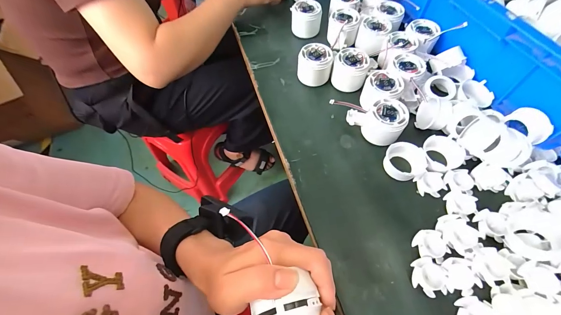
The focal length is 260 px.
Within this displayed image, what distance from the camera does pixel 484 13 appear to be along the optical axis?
0.389m

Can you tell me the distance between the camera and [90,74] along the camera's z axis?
0.555 m

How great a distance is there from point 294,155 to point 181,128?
43.1 cm

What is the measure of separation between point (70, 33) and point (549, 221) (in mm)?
795

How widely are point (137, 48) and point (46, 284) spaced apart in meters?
0.400

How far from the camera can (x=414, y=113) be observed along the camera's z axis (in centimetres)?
43.3

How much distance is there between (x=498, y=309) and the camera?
28.3 centimetres

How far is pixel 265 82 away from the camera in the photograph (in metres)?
0.483

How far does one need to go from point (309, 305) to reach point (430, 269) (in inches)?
7.98

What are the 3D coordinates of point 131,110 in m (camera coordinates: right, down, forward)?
(-0.355, -0.113, 0.618)

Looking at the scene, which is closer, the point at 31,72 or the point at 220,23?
the point at 220,23

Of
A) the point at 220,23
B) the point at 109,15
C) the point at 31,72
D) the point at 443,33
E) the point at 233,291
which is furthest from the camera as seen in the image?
the point at 31,72

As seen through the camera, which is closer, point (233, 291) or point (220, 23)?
point (233, 291)

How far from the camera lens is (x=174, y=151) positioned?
83.1cm

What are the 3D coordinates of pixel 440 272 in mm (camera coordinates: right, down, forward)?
(189, 136, 305)

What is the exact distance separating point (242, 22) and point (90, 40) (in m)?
0.298

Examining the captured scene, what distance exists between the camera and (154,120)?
0.657 m

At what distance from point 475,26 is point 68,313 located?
0.599 metres

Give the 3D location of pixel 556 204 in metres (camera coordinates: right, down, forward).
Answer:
(0.362, 0.062, 0.339)

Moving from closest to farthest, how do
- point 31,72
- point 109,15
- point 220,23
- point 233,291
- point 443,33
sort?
point 233,291
point 109,15
point 443,33
point 220,23
point 31,72

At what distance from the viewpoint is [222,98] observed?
67.2 cm

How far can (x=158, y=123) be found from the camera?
664mm
